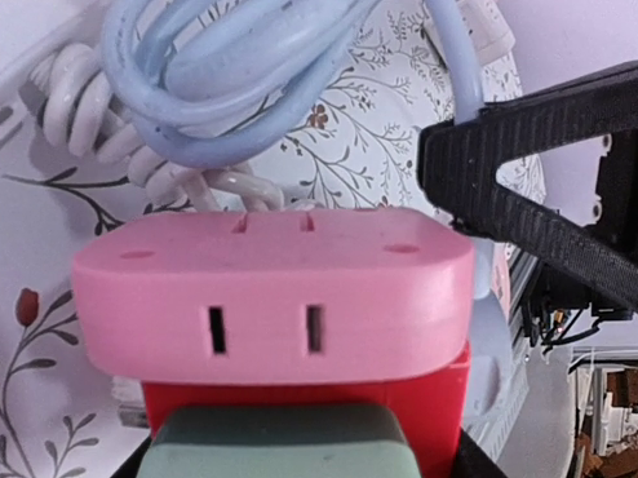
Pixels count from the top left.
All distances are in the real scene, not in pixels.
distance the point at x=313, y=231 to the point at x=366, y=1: 5.8 cm
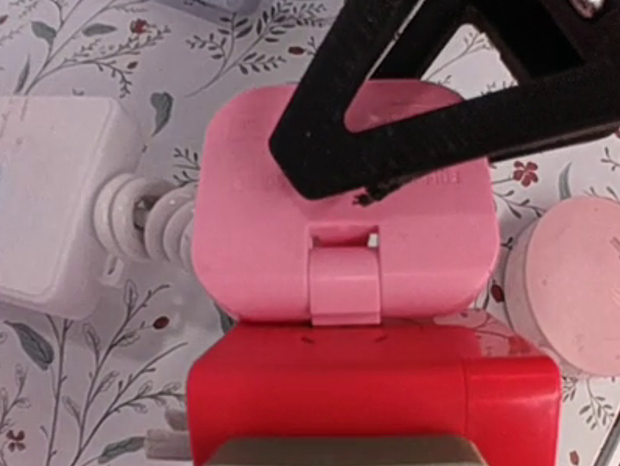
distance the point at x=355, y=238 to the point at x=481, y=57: 26.3 cm
